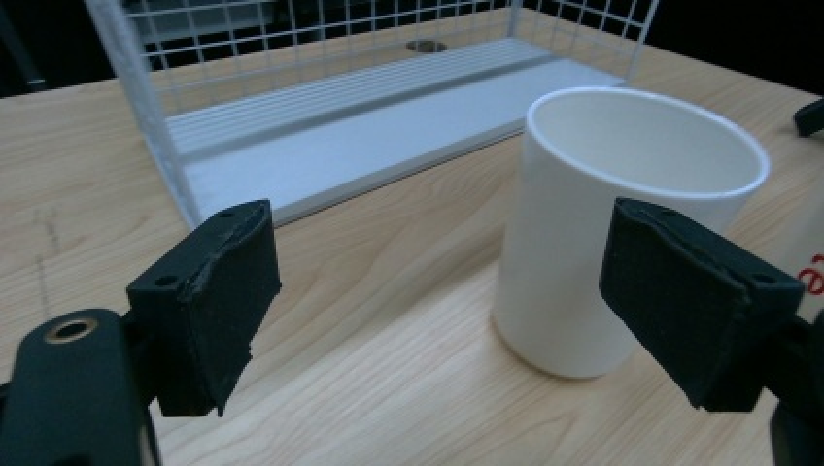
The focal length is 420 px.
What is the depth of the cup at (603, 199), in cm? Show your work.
Real span ≈ 12.2 cm
Edges: (500, 334), (679, 102)
Span in pixels = √((679 − 500)² + (334 − 102)²) = 293 px
Distance from the camera = focal length × real span ÷ span in pixels = 420 × 12.2 ÷ 293 = 17.5 cm
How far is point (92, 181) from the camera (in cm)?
28.0
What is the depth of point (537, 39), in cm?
55.0
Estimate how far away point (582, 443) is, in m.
0.166
